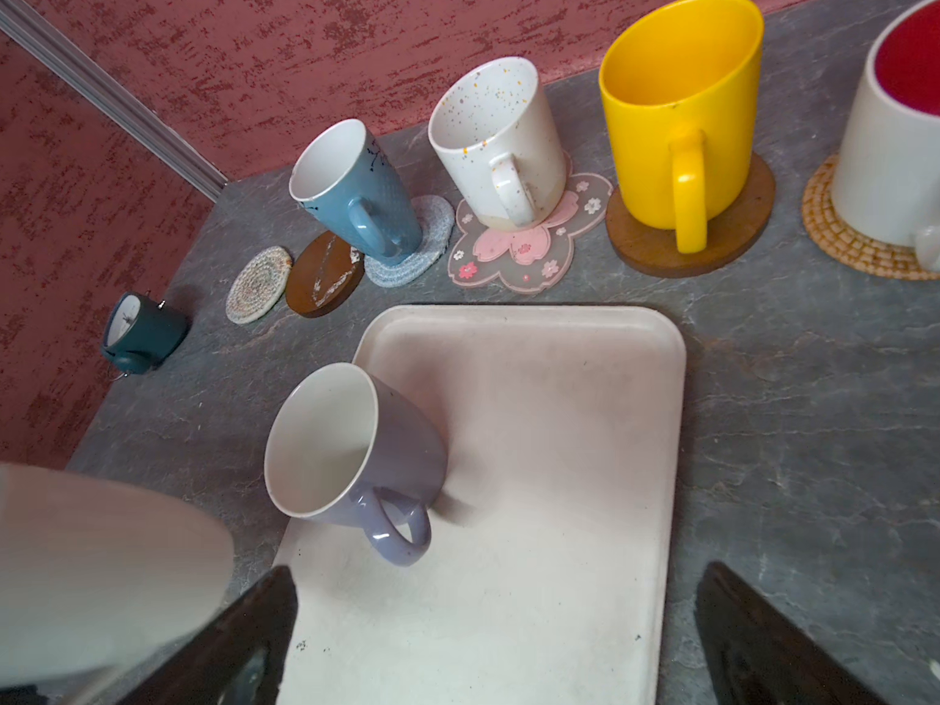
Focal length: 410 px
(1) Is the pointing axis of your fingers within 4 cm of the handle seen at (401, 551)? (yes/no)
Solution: No.
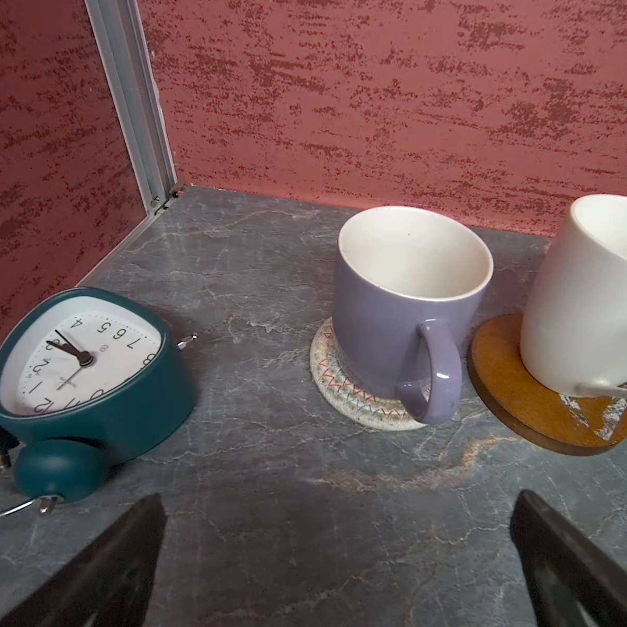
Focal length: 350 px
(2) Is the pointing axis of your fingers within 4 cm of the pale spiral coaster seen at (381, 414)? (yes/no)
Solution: No.
